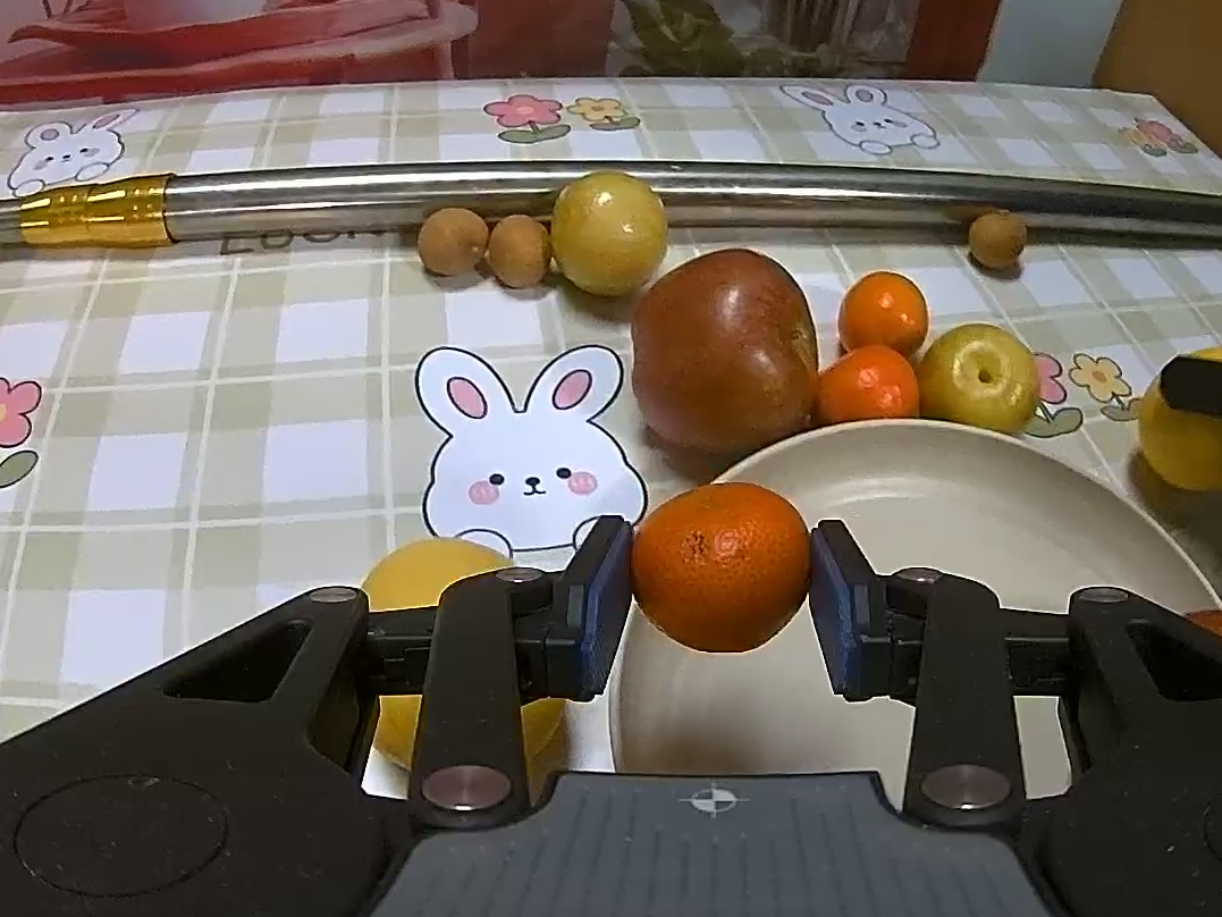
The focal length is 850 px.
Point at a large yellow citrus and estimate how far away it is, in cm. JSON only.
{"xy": [413, 574], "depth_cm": 18.1}
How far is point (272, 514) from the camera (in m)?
0.236
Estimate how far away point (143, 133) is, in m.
0.376
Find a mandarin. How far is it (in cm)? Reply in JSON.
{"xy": [722, 554], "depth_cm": 14.1}
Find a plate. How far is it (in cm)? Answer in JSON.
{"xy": [924, 493], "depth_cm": 27.5}
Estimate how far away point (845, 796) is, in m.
0.060
